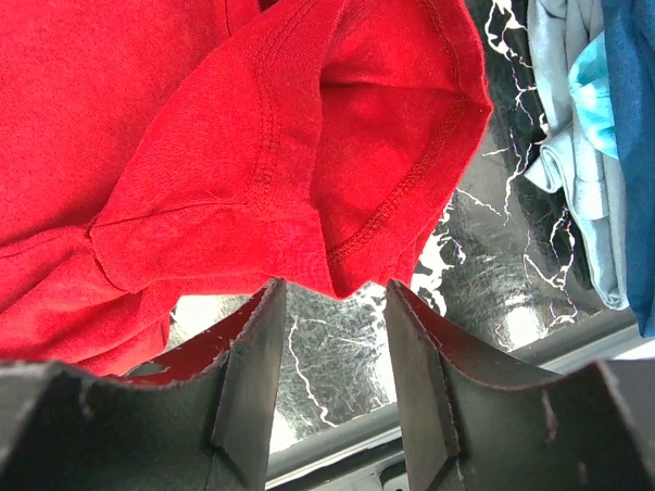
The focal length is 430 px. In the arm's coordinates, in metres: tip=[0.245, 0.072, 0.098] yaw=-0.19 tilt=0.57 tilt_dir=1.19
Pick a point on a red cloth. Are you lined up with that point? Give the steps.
Red cloth: at (193, 140)
Where the gripper would land: (323, 250)
Offset right in the picture ≈ -0.049 m
Offset up in the picture ≈ 0.050 m
Picture right, in the arm's axes = (cos(yaw), sin(yaw)) = (cos(-0.19), sin(-0.19)) = (0.982, -0.189)
Picture up, in the arm's axes = (-sin(yaw), cos(yaw)) = (0.189, 0.982)
Move = offset right · picture right + offset up · picture up = -0.049 · (0.982, -0.189) + 0.050 · (0.189, 0.982) = (-0.039, 0.058) m
New position = tip + move = (0.245, 0.072) + (-0.039, 0.058) = (0.206, 0.130) m
Length of the move = √((-0.039)² + 0.058²) = 0.070 m
Lined up (within 0.02 m)? 0.070 ≥ 0.02, so no
